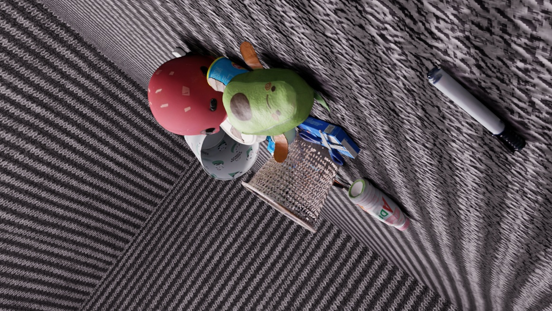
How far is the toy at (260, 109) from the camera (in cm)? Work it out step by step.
Edge pixels: (217, 58), (296, 127)
Real span ≈ 18.9 cm
Span in pixels = sqrt((296 - 217)^2 + (127 - 58)^2) = 105 px
Focal length ≈ 440 px
Distance from the camera = focal length * real span / span in pixels = 440 * 18.9 / 105 = 79.2 cm
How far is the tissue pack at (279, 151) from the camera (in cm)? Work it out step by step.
Edge pixels: (279, 135), (280, 163)
Real span ≈ 9.3 cm
Span in pixels = sqrt((280 - 279)^2 + (163 - 135)^2) = 28 px
Distance from the camera = focal length * real span / span in pixels = 440 * 9.3 / 28 = 146.1 cm
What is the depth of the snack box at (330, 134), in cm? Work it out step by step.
Edge pixels: (298, 125), (360, 150)
Real span ≈ 14.3 cm
Span in pixels = sqrt((360 - 298)^2 + (150 - 125)^2) = 67 px
Distance from the camera = focal length * real span / span in pixels = 440 * 14.3 / 67 = 93.9 cm
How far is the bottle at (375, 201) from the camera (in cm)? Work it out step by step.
Edge pixels: (351, 184), (407, 228)
Real span ≈ 18.7 cm
Span in pixels = sqrt((407 - 351)^2 + (228 - 184)^2) = 71 px
Distance from the camera = focal length * real span / span in pixels = 440 * 18.7 / 71 = 115.9 cm
